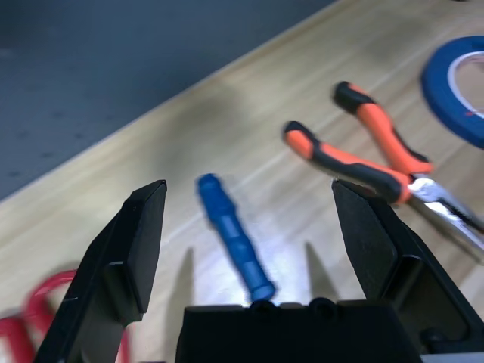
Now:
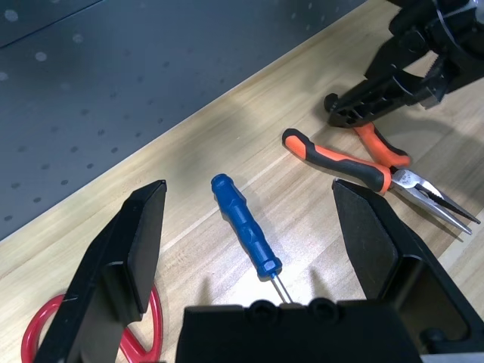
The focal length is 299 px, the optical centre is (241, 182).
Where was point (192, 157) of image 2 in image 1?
[174, 149]
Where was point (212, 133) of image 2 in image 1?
[199, 120]
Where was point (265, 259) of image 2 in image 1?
[258, 284]
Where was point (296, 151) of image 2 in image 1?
[298, 149]
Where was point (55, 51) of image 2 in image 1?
out of view
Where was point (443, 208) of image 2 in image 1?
[468, 227]
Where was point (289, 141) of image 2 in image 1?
[291, 136]
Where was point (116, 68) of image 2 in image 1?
[75, 33]
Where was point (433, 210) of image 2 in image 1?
[454, 229]
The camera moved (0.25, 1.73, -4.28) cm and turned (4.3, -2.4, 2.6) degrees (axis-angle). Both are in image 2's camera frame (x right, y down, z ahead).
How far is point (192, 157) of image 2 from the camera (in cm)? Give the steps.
In image 1: (174, 149)
Lens distortion: small
With the camera's turn undone = (174, 149) rotated by (-4.3, 2.4, -2.6) degrees = (186, 174)
Disparity in y = 174 - 157 = 17 px
Pixels from centre = 174 - 182 = -8 px
Depth = (focal length * move down - pixels from centre * move ahead) / disparity = (299 * 1.73 - (-8) * (-4.28)) / 17 = (517.27 - 34.24) / 17 = 483.03 / 17 = 28.4 cm
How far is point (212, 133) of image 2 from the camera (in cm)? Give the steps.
In image 1: (199, 120)
Lens distortion: small
With the camera's turn undone = (199, 120) rotated by (-4.3, 2.4, -2.6) degrees = (210, 145)
Disparity in y = 145 - 133 = 12 px
Pixels from centre = 145 - 182 = -37 px
Depth = (focal length * move down - pixels from centre * move ahead) / disparity = (299 * 1.73 - (-37) * (-4.28)) / 12 = (517.27 - 158.36) / 12 = 358.91 / 12 = 29.9 cm
